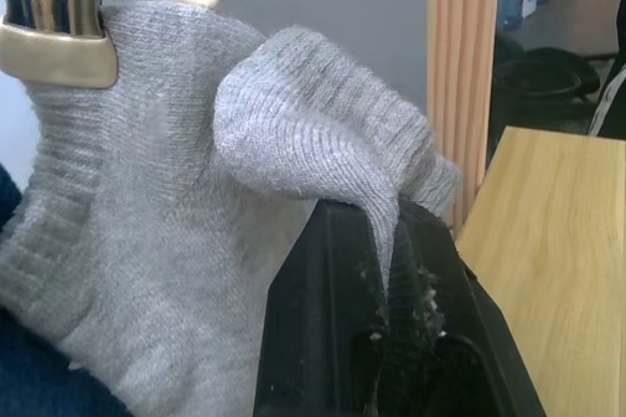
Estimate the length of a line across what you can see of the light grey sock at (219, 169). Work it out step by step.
Real span: about 9.0 cm
Opposite edges: (67, 355), (326, 40)
Apparent span = sqrt((326 - 67)^2 + (355 - 40)^2) = 408 px
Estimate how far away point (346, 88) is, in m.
0.105
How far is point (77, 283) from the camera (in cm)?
10.9
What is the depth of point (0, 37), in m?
0.096
